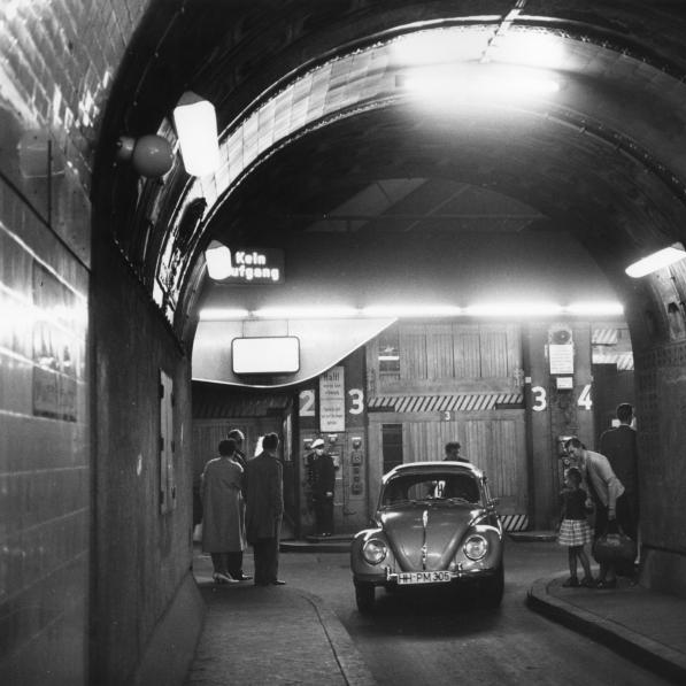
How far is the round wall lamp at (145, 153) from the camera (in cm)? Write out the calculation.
Edge pixels: (117, 156), (174, 156)
Physical size ~ 30.0 cm
Size in pixels = 174 - 117 = 57 px
Focal length ~ 1070 px
Depth = focal length * physical size / size in pixels = 1070 * 30.0 / 57 = 563.2 cm
